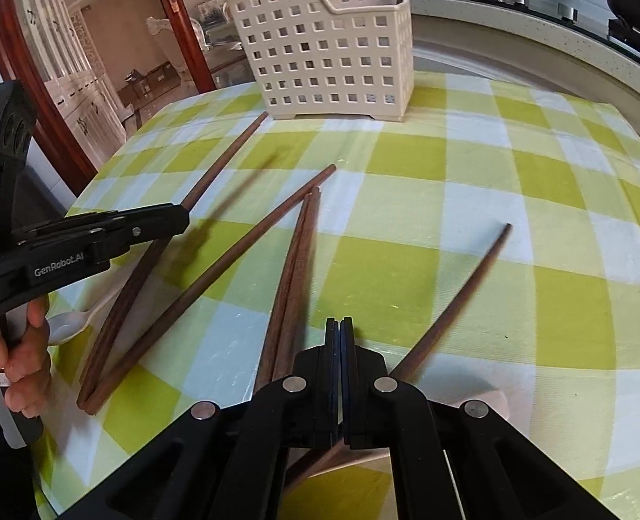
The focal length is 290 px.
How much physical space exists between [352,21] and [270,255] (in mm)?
184

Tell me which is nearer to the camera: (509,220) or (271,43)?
(509,220)

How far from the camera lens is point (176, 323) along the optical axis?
15.7 cm

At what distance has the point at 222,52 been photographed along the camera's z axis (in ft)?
3.614

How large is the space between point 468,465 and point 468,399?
0.060m

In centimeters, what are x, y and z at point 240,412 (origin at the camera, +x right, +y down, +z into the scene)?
(-2.3, 4.3, 7.1)

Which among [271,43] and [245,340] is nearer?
[245,340]

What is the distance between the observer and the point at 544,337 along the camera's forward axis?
4.13 inches

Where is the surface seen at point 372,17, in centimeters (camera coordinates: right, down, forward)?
(3.5, -17.8, 15.3)

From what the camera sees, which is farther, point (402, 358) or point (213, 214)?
point (213, 214)

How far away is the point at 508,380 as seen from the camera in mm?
100

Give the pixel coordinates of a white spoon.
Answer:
(69, 323)

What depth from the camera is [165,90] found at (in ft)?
12.143

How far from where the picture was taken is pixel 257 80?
0.238m

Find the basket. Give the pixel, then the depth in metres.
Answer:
(330, 52), 0.192 metres

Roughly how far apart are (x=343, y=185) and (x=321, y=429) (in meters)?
0.160

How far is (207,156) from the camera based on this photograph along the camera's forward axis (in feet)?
0.873

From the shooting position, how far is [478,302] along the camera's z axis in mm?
125

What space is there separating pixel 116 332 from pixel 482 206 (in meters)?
0.260
